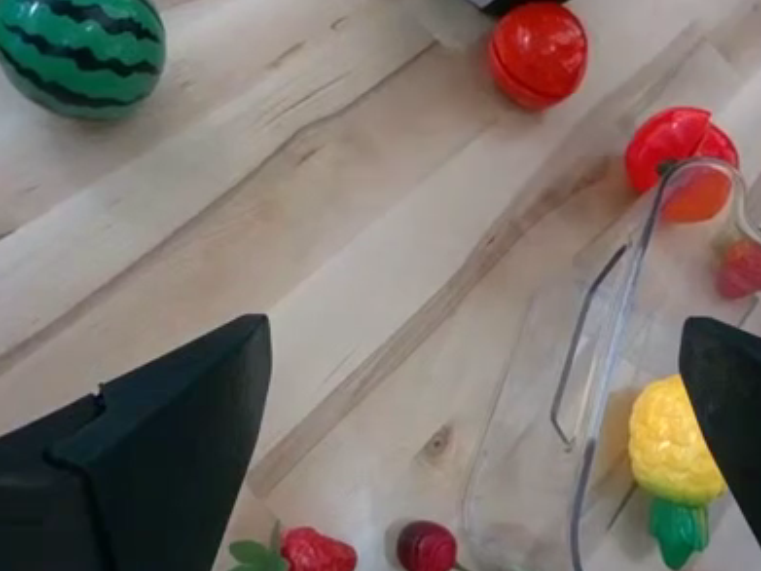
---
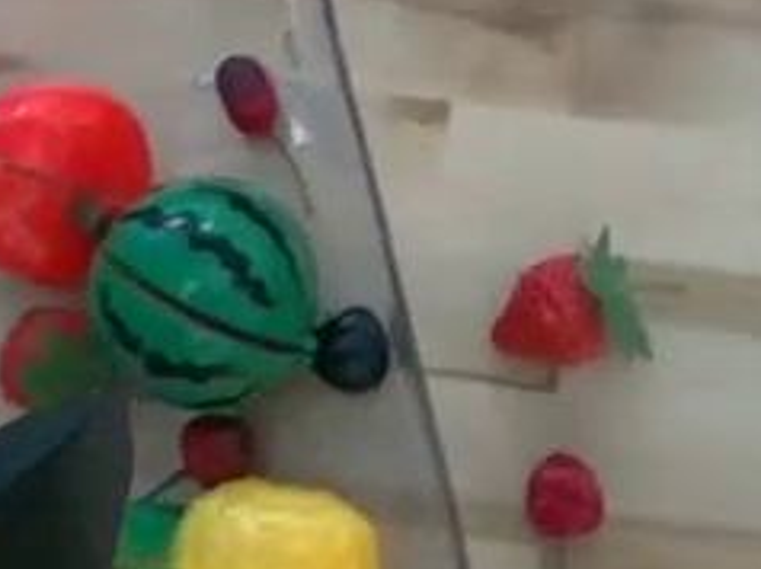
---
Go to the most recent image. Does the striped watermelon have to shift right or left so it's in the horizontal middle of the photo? right
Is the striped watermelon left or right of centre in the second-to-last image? left
